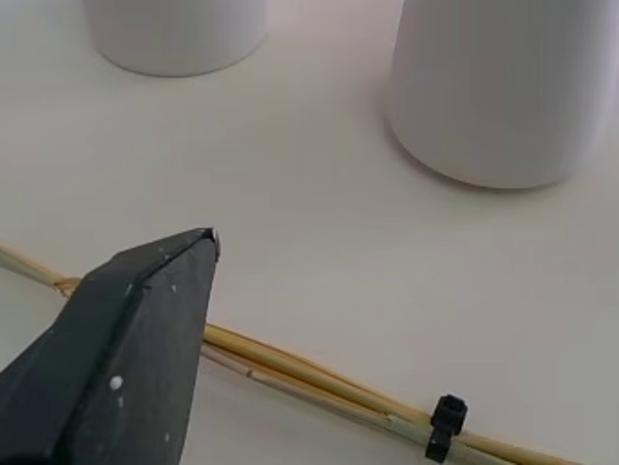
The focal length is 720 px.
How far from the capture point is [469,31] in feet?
0.676

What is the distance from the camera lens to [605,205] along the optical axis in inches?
9.48

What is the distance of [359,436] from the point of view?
0.615ft

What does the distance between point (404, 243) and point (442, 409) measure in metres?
0.066

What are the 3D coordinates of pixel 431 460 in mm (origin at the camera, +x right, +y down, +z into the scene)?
(31, 58, 183)

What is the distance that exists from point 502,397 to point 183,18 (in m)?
0.177

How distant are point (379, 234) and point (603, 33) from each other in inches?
3.70

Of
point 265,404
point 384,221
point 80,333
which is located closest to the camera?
point 80,333

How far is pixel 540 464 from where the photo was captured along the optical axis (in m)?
0.173

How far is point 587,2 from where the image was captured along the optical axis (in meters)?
0.196

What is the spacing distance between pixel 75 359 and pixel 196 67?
23.4 centimetres

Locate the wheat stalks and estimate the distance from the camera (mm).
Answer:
(402, 418), 182 mm

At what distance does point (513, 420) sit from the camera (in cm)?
18.9

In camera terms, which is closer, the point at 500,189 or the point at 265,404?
the point at 265,404

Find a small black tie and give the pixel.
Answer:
(444, 426)

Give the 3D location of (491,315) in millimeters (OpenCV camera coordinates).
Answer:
(55, 25, 211)

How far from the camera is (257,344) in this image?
7.70 inches

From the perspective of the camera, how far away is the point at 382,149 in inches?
10.27

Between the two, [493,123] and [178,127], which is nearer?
[493,123]
